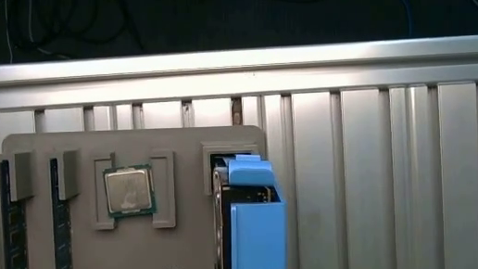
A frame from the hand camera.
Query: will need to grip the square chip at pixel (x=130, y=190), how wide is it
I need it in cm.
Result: About 3.5 cm.
